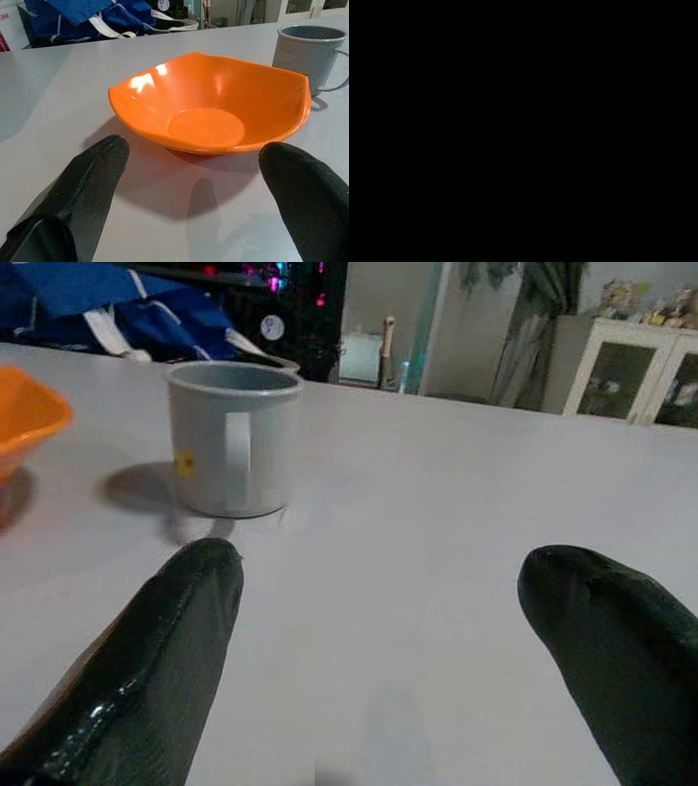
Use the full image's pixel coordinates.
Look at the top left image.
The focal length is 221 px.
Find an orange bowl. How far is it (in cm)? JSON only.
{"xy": [210, 103], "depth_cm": 28.8}
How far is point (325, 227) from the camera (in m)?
0.064
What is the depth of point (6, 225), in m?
0.171
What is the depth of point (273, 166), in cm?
9.1
